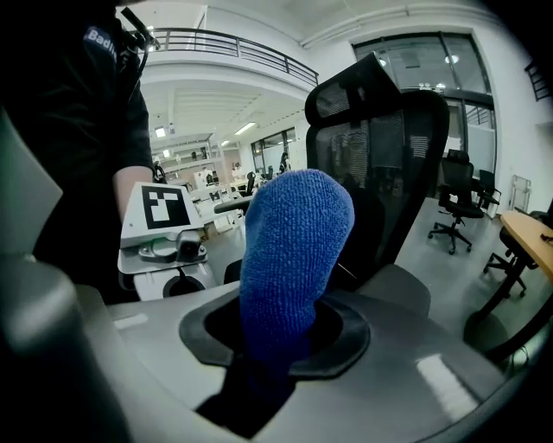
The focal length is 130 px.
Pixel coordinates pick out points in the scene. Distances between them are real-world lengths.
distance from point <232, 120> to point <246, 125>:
0.60 metres
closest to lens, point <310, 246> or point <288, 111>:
point <310, 246>
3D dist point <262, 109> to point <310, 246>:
4.47 metres
